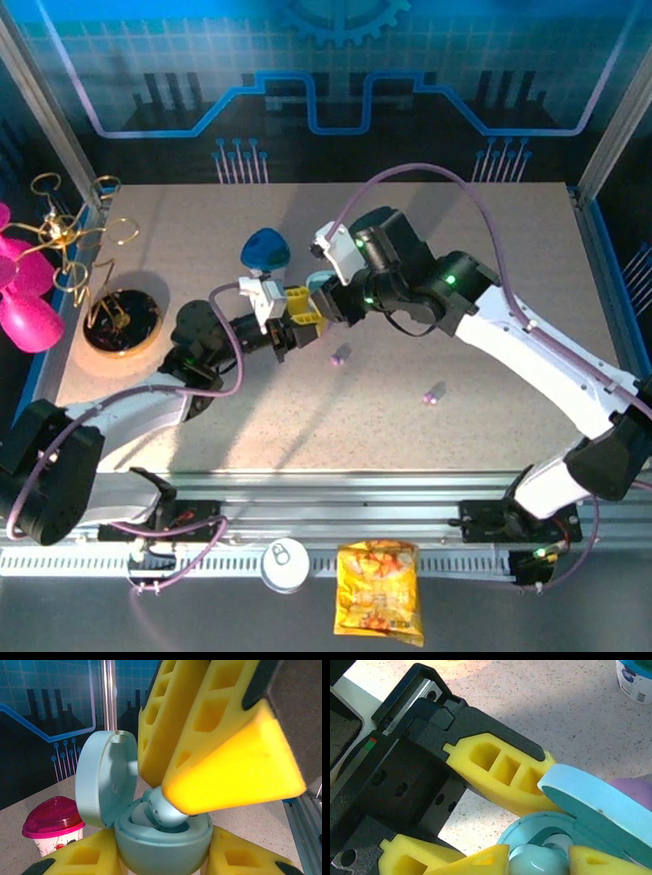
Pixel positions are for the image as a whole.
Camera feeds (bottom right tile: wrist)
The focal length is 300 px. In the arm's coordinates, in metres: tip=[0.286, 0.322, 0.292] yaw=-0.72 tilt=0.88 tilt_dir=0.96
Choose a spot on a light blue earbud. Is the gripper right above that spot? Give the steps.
Light blue earbud: pixel (538, 867)
Where the gripper would land: (540, 860)
Gap right in the image ≈ -0.001 m
Gap up in the image ≈ -0.002 m
Image right, in the arm's axes = (cos(yaw), sin(yaw)) = (cos(-0.72), sin(-0.72)) = (0.752, -0.659)
Image up, in the arm's axes = (-sin(yaw), cos(yaw)) = (0.659, 0.752)
Move = gap right × image right + gap up × image up = -0.001 × (0.752, -0.659) + (-0.002) × (0.659, 0.752) = (-0.002, -0.001) m
Goal = tip + move = (0.286, 0.322) + (-0.002, -0.001) = (0.284, 0.321) m
Length of the move = √((-0.002)² + (-0.001)²) = 0.002 m
Lined up (within 0.02 m)? 0.002 < 0.02, so yes
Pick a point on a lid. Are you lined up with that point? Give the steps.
Lid: pixel (627, 827)
Where the gripper would land: (540, 860)
Gap right in the image ≈ 0.025 m
Gap up in the image ≈ 0.007 m
Image right, in the arm's axes = (cos(yaw), sin(yaw)) = (cos(-0.72), sin(-0.72)) = (0.752, -0.659)
Image up, in the arm's axes = (-sin(yaw), cos(yaw)) = (0.659, 0.752)
Move = gap right × image right + gap up × image up = 0.025 × (0.752, -0.659) + 0.007 × (0.659, 0.752) = (0.023, -0.011) m
Goal = tip + move = (0.286, 0.322) + (0.023, -0.011) = (0.309, 0.311) m
Length of the move = √(0.023² + (-0.011)²) = 0.025 m
Lined up (within 0.02 m)? 0.025 ≥ 0.02, so no
